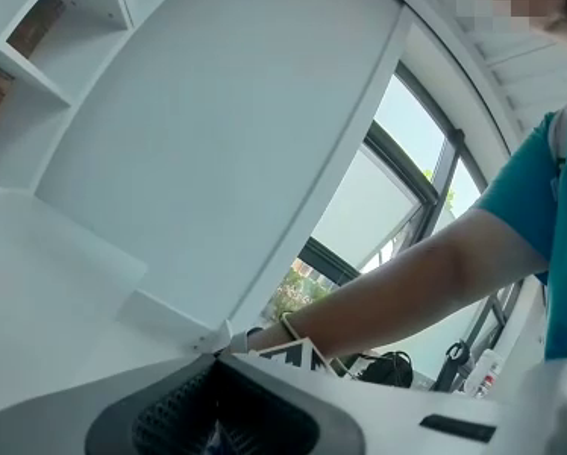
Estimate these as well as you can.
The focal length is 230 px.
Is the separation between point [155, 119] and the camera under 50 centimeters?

no

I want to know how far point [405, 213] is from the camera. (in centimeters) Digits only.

176

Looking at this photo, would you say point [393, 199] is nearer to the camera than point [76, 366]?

no

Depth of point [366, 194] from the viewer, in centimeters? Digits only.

161

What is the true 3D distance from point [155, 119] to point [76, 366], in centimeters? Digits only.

84

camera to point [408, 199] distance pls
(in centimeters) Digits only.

173

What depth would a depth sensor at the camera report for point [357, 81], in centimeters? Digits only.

103

